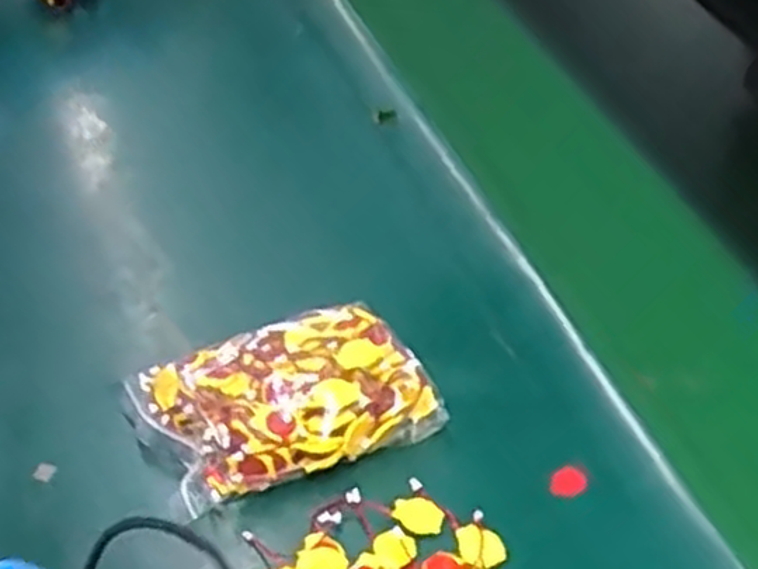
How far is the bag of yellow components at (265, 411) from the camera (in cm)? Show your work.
Edges: (144, 444), (414, 352)
True span ≈ 15.1 cm
Span in pixels = √((414 - 144)² + (444 - 352)²) = 285 px
Focal length ≈ 1040 px
Distance from the camera = focal length × true span / span in pixels = 1040 × 15.1 / 285 = 55.1 cm
